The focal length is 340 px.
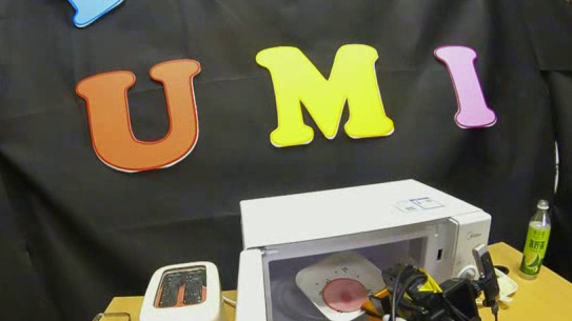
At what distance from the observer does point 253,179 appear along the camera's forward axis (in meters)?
0.848

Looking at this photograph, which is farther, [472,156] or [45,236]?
[472,156]

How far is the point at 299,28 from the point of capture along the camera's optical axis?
881 millimetres

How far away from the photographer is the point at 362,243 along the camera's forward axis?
48.3 centimetres

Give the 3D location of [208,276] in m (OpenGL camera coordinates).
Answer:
(-0.129, -0.224, -0.532)

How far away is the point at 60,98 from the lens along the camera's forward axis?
71.3 cm

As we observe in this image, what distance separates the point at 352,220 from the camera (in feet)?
1.745

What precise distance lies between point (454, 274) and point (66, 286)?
0.935 m

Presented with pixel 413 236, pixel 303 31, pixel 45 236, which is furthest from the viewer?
pixel 303 31

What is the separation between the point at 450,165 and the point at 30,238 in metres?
1.225

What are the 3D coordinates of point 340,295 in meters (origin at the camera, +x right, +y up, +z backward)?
(0.097, -0.239, -0.499)

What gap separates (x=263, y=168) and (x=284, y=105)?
0.643 feet

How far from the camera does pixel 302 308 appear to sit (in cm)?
60.4

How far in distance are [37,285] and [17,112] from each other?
553 mm

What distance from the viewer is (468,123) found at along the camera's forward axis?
95.4 centimetres

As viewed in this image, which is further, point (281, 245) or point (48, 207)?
point (48, 207)

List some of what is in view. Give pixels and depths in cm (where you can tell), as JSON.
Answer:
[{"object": "green bottle", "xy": [535, 234]}, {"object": "white microwave oven", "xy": [367, 223], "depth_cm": 50.9}]

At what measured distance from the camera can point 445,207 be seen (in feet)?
1.820
